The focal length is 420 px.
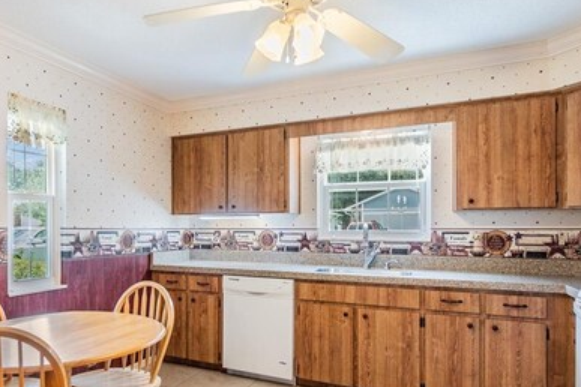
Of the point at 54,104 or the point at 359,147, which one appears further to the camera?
the point at 359,147

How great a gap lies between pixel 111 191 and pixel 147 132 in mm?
816

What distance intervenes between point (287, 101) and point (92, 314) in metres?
2.65

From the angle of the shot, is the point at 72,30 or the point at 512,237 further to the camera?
the point at 512,237

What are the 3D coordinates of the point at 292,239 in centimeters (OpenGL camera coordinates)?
(0, -45, -413)

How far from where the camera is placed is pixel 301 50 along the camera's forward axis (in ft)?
6.97

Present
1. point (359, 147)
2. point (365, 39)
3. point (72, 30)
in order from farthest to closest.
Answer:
point (359, 147), point (72, 30), point (365, 39)

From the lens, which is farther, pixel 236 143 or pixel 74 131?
pixel 236 143

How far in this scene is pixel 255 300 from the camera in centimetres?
350

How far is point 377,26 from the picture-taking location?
2.98 m

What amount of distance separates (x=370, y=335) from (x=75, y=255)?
2346 millimetres

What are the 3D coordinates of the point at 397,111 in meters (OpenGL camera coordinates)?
(0.84, 0.65, -3.75)

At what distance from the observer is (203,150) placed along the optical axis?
430cm

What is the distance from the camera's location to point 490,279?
3.05 meters

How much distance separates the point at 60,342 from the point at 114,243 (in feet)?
6.10

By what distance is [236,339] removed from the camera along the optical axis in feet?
11.6

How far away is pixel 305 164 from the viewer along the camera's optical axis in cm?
417

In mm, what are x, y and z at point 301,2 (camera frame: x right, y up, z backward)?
(30, 839, -2014)

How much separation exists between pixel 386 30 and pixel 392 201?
1.45 m

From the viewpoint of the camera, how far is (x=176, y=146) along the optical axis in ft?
14.5

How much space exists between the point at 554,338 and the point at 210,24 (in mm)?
2916

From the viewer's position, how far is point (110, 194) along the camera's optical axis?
11.6ft

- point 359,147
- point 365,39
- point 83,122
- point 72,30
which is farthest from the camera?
point 359,147
